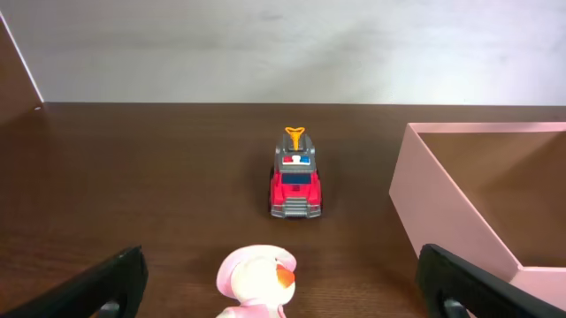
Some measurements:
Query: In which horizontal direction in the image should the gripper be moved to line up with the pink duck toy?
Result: left
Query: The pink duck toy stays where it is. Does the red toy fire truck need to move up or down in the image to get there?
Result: down
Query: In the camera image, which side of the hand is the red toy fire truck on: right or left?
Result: right
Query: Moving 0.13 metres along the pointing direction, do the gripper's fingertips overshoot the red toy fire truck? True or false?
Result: false
